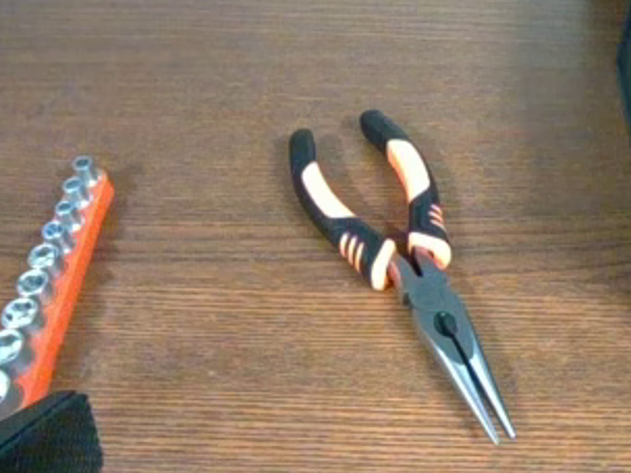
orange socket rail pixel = <40, 293>
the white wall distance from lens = Not found
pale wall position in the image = Can't see any pale wall
